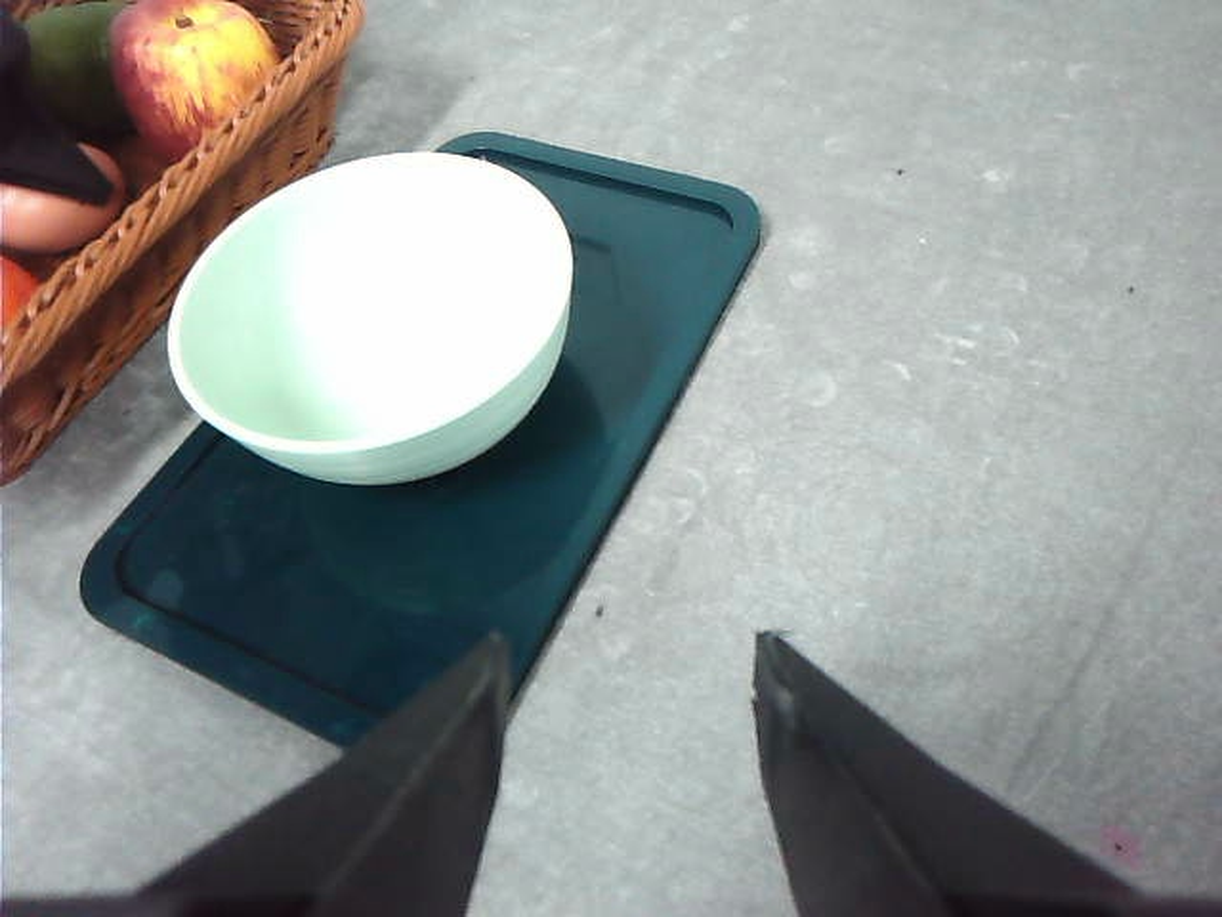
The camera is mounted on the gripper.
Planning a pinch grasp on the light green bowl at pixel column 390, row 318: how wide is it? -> Approximately 0.127 m
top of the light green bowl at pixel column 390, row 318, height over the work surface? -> Approximately 0.066 m
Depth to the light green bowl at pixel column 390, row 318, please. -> Approximately 0.333 m
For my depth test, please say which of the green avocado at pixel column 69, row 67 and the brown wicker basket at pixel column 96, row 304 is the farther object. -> The green avocado
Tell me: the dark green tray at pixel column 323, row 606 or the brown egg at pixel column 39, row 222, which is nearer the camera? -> The dark green tray
